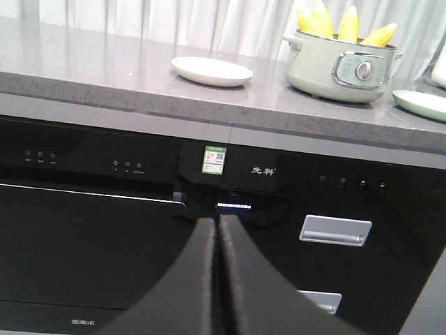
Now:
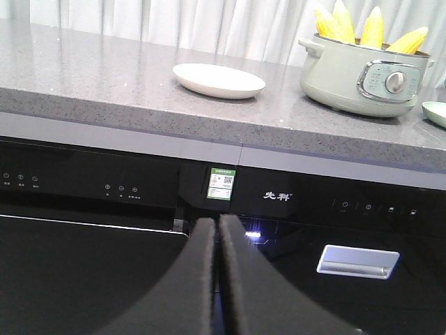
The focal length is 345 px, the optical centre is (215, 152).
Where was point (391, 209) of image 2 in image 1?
[362, 182]
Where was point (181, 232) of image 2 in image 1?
[180, 201]
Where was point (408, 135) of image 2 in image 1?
[376, 116]
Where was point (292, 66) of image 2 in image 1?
[280, 61]
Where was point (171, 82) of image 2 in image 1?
[170, 73]
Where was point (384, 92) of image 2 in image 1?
[355, 79]
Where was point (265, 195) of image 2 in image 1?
[252, 170]
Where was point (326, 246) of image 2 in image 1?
[307, 216]
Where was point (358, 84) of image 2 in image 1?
[332, 73]
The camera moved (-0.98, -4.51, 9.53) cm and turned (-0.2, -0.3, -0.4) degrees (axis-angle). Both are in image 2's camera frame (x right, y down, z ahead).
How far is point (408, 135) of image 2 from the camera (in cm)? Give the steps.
In image 1: (376, 116)
Lens distortion: small
Corrected for the turn = (376, 116) rotated by (0.2, 0.3, 0.4) degrees = (379, 116)
Shift in x = 379 - 408 = -29 px
Pixels from centre = 379 - 215 = 164 px
Depth = (focal length × move right - pixels from centre × move ahead) / shift = (345 × (-0.98) - 164 × 9.53) / (-29) = (-338.1 - 1562.92) / (-29) = -1901.02 / (-29) = 65.6 cm
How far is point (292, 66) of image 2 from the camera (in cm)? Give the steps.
In image 1: (280, 61)
Lens distortion: small
Corrected for the turn = (280, 61) rotated by (0.2, 0.3, 0.4) degrees = (283, 60)
Shift in x = 283 - 292 = -9 px, too small to triangulate
Depth ≈ 115.0 cm
